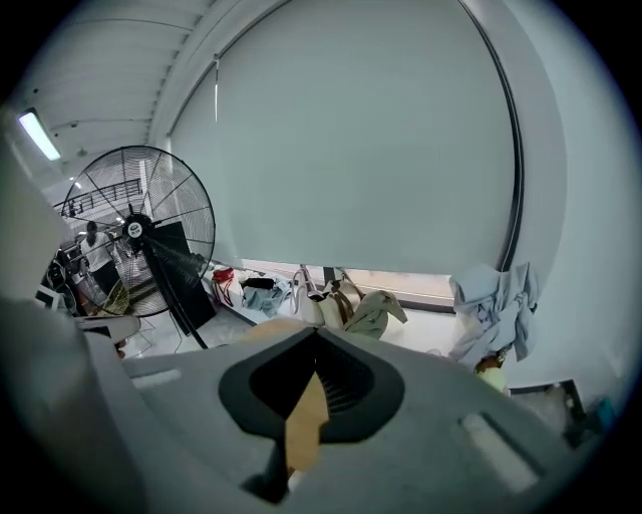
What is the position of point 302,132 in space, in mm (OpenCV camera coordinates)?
(-72, -603, 628)

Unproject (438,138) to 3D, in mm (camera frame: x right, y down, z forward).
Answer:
(476, -451, 403)

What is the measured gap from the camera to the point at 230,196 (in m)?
1.02

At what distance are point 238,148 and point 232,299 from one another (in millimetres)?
1218

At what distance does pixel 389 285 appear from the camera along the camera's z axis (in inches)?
37.21

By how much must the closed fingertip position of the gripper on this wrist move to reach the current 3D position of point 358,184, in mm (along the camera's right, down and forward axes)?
(192, -361, 517)

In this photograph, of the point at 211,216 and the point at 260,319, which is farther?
the point at 260,319

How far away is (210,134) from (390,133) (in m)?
1.38

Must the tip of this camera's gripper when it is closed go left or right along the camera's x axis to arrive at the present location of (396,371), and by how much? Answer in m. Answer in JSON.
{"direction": "right", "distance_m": 0.042}

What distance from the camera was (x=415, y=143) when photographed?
1.488 ft

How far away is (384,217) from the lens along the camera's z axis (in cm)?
62.9

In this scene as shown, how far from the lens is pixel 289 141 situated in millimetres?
675

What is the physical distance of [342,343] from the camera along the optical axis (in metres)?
0.08

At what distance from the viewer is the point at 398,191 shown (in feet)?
1.84

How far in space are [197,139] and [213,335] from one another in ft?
6.25

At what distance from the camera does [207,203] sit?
653mm

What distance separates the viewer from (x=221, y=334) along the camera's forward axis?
1.17 meters

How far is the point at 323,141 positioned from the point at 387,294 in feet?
2.60

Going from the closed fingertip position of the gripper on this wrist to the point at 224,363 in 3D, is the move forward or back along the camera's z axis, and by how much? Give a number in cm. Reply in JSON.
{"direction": "back", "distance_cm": 5.2}

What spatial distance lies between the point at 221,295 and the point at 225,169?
3.781 feet

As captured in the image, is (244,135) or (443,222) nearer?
(443,222)

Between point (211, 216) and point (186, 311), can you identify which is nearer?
point (211, 216)

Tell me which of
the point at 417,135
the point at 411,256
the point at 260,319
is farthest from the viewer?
the point at 260,319

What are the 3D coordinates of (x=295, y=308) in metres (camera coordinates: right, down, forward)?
(-0.127, 0.326, 0.851)

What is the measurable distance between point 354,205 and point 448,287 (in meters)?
0.79

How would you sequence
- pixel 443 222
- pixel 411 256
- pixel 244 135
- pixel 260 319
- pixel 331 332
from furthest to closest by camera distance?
pixel 260 319
pixel 244 135
pixel 411 256
pixel 443 222
pixel 331 332

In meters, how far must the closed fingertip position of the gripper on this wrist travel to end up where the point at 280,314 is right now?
0.87
